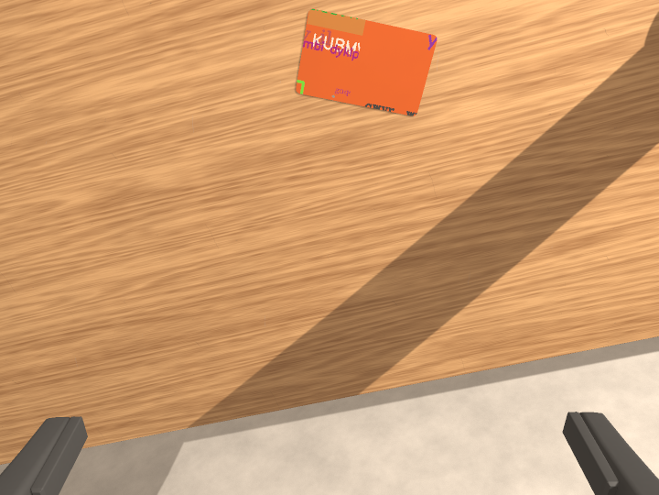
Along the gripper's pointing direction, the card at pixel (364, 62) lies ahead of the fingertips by 29 centimeters.
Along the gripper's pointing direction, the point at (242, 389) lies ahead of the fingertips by 29 centimeters.
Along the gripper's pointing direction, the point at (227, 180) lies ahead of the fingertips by 30 centimeters.
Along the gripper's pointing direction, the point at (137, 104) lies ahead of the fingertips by 30 centimeters.
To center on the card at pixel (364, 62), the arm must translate right.
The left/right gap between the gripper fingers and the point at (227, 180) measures 7 centimeters left.
